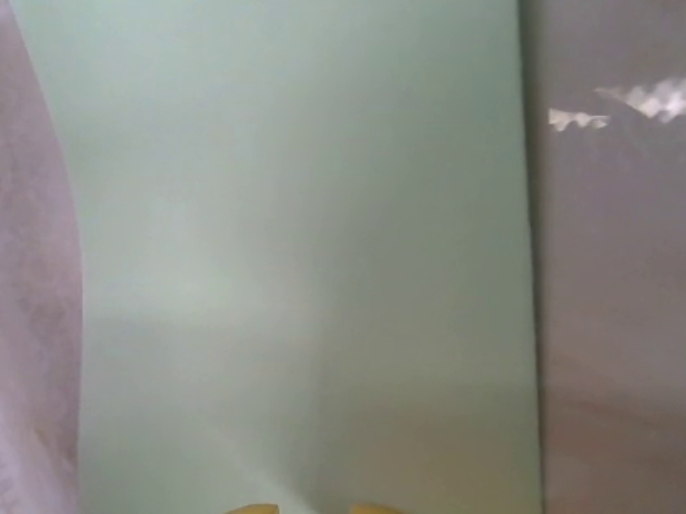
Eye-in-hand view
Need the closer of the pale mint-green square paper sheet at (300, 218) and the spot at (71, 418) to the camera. the pale mint-green square paper sheet at (300, 218)
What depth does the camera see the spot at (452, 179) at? roughly 6.4 cm
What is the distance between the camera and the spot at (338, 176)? roughly 7.4 cm
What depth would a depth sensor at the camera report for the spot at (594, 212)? roughly 5.5 cm
